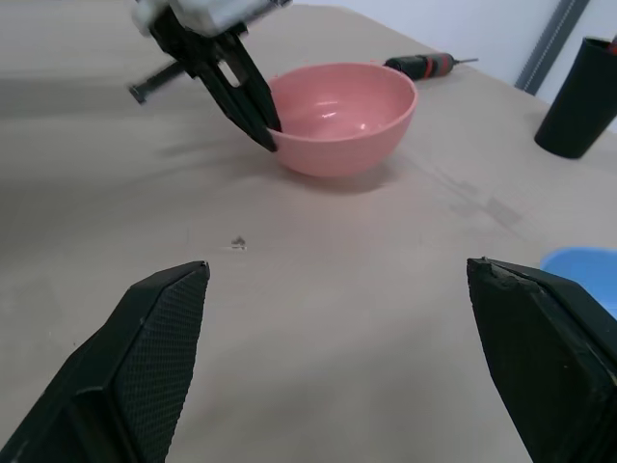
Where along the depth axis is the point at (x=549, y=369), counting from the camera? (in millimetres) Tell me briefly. I'd say 66 millimetres.
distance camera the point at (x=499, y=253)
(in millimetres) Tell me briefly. 282 millimetres from the camera.
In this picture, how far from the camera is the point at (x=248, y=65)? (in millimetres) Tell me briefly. Its depth is about 264 millimetres.
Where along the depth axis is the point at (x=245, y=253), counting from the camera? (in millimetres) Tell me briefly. Around 251 millimetres.
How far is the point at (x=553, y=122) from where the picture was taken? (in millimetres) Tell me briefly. Depth: 393 millimetres.
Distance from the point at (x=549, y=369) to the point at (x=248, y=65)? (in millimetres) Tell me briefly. Approximately 255 millimetres.
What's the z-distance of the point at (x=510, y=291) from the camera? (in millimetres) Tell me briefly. I'd say 78 millimetres.
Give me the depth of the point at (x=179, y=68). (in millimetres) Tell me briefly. Around 267 millimetres.
